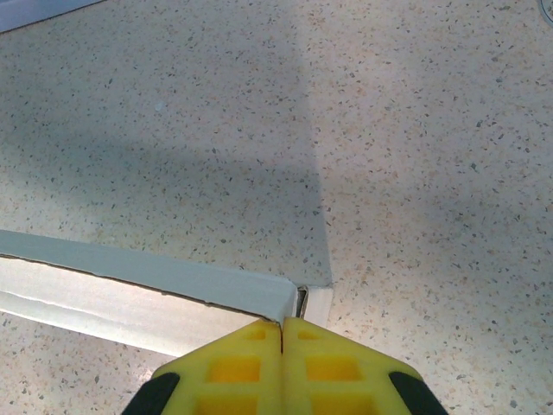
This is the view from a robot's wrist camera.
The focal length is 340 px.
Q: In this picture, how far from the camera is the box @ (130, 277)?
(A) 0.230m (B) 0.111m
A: (B) 0.111m
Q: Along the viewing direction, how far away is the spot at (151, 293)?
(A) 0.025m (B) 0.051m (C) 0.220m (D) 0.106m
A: (D) 0.106m
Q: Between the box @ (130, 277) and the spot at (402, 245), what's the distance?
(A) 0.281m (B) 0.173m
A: (B) 0.173m
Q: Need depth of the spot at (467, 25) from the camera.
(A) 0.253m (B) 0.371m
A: (A) 0.253m
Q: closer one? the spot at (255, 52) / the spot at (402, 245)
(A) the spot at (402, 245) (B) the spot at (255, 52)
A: (A) the spot at (402, 245)
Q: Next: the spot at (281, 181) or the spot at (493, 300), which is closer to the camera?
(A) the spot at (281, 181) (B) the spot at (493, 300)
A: (B) the spot at (493, 300)
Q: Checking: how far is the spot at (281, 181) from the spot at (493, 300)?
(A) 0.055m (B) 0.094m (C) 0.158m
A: (C) 0.158m
